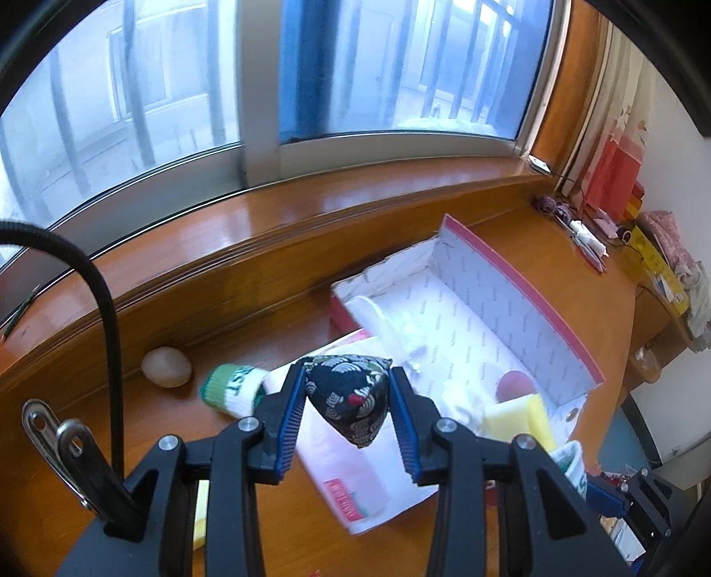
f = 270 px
Relative to the camera, the pink tissue pack near <356, 466> sits at a depth of 0.148 m.
The box near <511, 289> and the dark patterned beanbag near <349, 402> sit about 0.253 m from each other.
The z-distance from the camera to pixel <369, 505> is 0.132 m.
The dark patterned beanbag near <349, 402> is at a depth of 0.097 m.
The box near <511, 289> lies at roughly 0.263 m from the camera.
In this photo, of pixel <409, 458> and pixel <384, 275>, the one closer to the camera is pixel <409, 458>.
The z-distance from the camera to pixel <341, 116> is 0.304 m.
